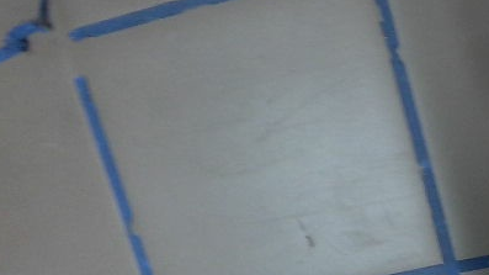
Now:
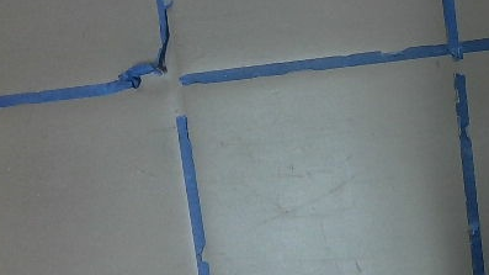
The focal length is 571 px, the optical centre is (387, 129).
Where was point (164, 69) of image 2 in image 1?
[49, 26]
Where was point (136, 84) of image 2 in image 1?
[24, 47]
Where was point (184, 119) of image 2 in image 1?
[82, 79]
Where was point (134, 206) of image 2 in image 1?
[50, 183]
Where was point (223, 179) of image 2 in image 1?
[136, 142]
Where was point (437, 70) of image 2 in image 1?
out of view
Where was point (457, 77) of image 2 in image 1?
out of view
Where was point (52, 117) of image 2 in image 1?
out of view
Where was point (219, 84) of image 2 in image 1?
[113, 36]
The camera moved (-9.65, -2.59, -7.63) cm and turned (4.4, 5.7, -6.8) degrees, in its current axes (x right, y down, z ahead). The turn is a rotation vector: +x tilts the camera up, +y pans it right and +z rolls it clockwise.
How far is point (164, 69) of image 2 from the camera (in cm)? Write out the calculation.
Same point in image 1: (49, 26)
Lens distortion: small
With the camera's turn undone = (49, 26) rotated by (-4.4, -5.7, 6.8) degrees = (-14, 21)
Parallax in x = -14 - 164 = -178 px
Pixels from centre = -14 - 387 = -401 px
Depth = (focal length * move right - pixels from centre * move ahead) / parallax = (571 * (-9.65) - (-401) * (-7.63)) / (-178) = (-5510.15 - 3059.63) / (-178) = -8569.78 / (-178) = 48.1 cm
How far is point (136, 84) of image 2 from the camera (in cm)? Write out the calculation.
Same point in image 1: (24, 47)
Lens distortion: small
With the camera's turn undone = (24, 47) rotated by (-4.4, -5.7, 6.8) degrees = (-46, 39)
Parallax in x = -46 - 136 = -182 px
Pixels from centre = -46 - 387 = -433 px
Depth = (focal length * move right - pixels from centre * move ahead) / parallax = (571 * (-9.65) - (-433) * (-7.63)) / (-182) = (-5510.15 - 3303.79) / (-182) = -8813.94 / (-182) = 48.4 cm
